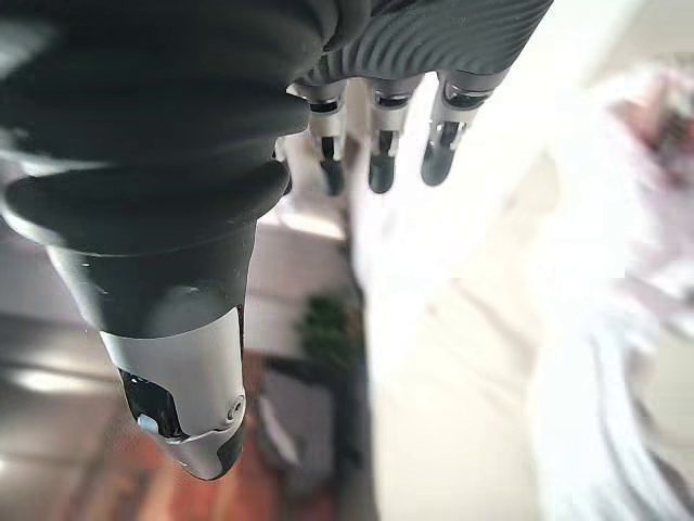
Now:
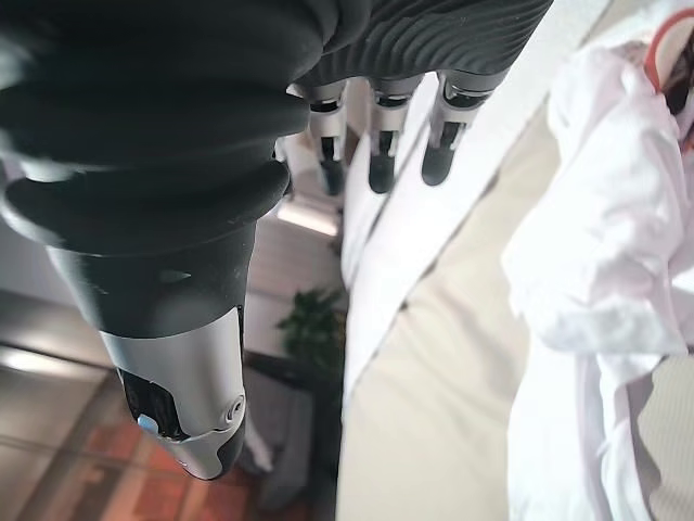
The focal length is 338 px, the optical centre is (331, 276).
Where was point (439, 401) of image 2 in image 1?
[478, 391]
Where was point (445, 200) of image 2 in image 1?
[464, 211]
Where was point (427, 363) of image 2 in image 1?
[462, 359]
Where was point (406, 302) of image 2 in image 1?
[433, 305]
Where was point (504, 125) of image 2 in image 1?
[519, 146]
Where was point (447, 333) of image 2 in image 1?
[480, 332]
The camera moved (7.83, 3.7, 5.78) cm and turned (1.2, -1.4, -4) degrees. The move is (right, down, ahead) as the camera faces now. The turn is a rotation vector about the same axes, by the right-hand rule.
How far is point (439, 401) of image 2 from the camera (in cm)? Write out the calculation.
Same point in image 1: (478, 391)
Lens distortion: small
With the camera's turn undone = (478, 391) rotated by (-1.2, 1.4, 4) degrees = (480, 411)
Disparity in x = 480 - 439 = 41 px
Pixels from centre = 480 - 331 = 149 px
Depth = (focal length * move right - pixels from centre * move ahead) / disparity = (338 * 7.83 - 149 * 5.78) / 41 = (2646.54 - 861.22) / 41 = 1785.32 / 41 = 43.5 cm
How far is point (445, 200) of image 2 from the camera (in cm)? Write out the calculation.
Same point in image 1: (464, 211)
Lens distortion: small
With the camera's turn undone = (464, 211) rotated by (-1.2, 1.4, 4) degrees = (477, 227)
Disparity in x = 477 - 445 = 32 px
Pixels from centre = 477 - 331 = 146 px
Depth = (focal length * move right - pixels from centre * move ahead) / disparity = (338 * 7.83 - 146 * 5.78) / 32 = (2646.54 - 843.88) / 32 = 1802.66 / 32 = 56.3 cm
